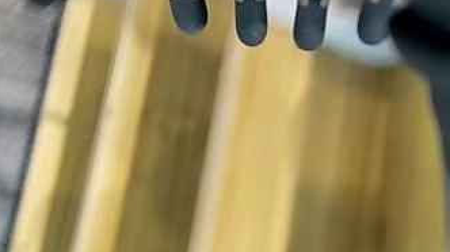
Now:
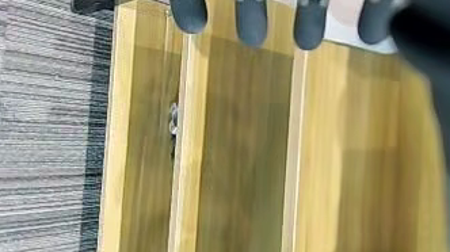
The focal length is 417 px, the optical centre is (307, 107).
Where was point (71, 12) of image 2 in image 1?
[23, 3]
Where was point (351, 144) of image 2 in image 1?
[309, 176]
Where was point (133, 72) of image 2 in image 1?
[77, 77]
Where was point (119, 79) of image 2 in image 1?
[59, 83]
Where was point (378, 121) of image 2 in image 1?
[357, 153]
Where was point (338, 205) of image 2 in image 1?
out of view
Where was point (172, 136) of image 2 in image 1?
hidden
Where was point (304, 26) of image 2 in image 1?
on the gripper
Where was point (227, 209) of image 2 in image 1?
out of view
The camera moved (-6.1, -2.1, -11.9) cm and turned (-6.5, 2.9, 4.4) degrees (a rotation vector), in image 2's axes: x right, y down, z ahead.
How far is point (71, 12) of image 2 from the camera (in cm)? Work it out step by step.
Same point in image 1: (23, 3)
Lens distortion: small
Without the rotation = (23, 3) rotated by (6.5, -2.9, -4.4) degrees = (-29, -29)
Shift in x = -29 - 71 = -100 px
Pixels from centre = -29 - 307 = -336 px
Depth = (focal length * move right - pixels from centre * move ahead) / shift = (417 * (-6.1) - (-336) * (-11.9)) / (-100) = (-2543.7 - 3998.4) / (-100) = -6542.1 / (-100) = 65.4 cm
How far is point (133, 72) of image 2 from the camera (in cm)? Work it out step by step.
Same point in image 1: (77, 77)
Lens distortion: small
Without the rotation = (77, 77) rotated by (6.5, -2.9, -4.4) degrees = (42, 47)
Shift in x = 42 - 133 = -91 px
Pixels from centre = 42 - 307 = -265 px
Depth = (focal length * move right - pixels from centre * move ahead) / shift = (417 * (-6.1) - (-265) * (-11.9)) / (-91) = (-2543.7 - 3153.5) / (-91) = -5697.2 / (-91) = 62.6 cm
